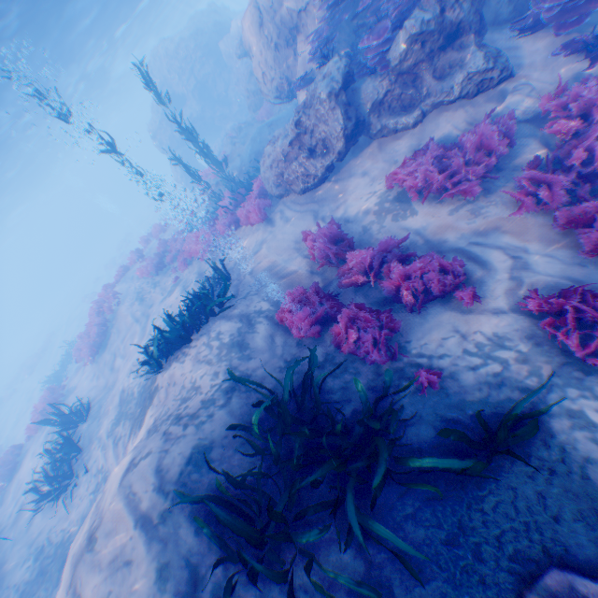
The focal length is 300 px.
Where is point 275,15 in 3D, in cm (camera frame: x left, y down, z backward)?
(91, -1080, -1138)

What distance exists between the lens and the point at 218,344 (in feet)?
22.0

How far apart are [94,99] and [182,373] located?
43.2 m

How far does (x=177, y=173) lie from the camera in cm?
2947

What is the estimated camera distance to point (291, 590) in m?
3.05

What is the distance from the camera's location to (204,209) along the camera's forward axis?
63.8ft

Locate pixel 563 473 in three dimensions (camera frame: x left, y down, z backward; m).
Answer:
(-2.65, 1.74, -2.99)

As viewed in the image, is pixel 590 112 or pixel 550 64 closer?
pixel 590 112

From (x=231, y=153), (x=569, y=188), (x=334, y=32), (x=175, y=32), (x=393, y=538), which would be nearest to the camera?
(x=393, y=538)

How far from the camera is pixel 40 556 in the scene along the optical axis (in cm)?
846

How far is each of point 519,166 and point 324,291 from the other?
4623 mm

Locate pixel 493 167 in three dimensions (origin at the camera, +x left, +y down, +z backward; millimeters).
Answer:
(-4042, -2724, -6203)

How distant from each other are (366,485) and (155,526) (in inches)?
105

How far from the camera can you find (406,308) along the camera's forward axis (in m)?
5.26

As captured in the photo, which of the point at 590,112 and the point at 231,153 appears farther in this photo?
the point at 231,153

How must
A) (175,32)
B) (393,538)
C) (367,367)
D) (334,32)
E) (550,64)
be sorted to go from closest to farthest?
(393,538)
(367,367)
(550,64)
(334,32)
(175,32)

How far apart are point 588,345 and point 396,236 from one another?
12.4 feet

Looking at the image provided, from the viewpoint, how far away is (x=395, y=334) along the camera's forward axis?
5.04 m

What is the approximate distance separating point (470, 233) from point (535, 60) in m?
4.48

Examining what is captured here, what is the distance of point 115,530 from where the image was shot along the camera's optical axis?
12.9ft

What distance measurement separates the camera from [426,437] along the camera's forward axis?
3697mm

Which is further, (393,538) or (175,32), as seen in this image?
(175,32)

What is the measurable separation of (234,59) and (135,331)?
2125 centimetres
